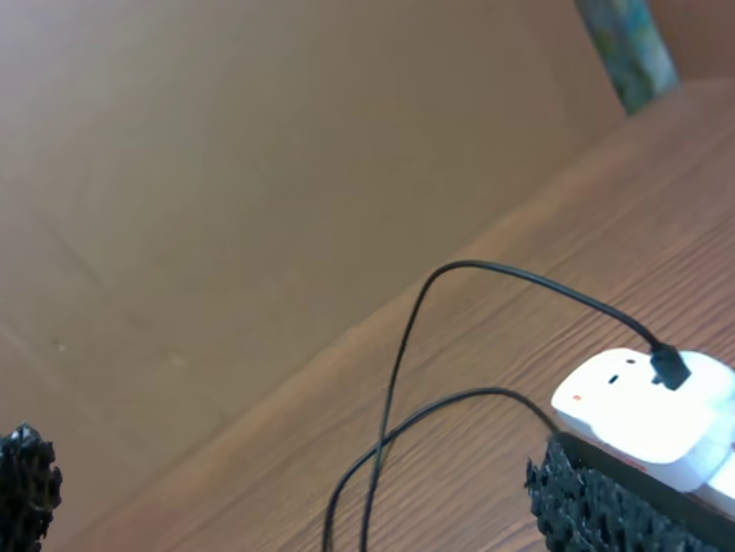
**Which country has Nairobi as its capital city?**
Nairobi is the capital of Kenya.

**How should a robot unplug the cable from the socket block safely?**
Grip the connector, not the cord.

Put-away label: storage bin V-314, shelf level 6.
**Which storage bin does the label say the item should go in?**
It should go in storage bin V-314.

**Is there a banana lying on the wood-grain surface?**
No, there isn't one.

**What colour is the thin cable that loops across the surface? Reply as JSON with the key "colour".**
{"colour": "black"}

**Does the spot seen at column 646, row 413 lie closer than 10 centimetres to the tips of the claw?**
no

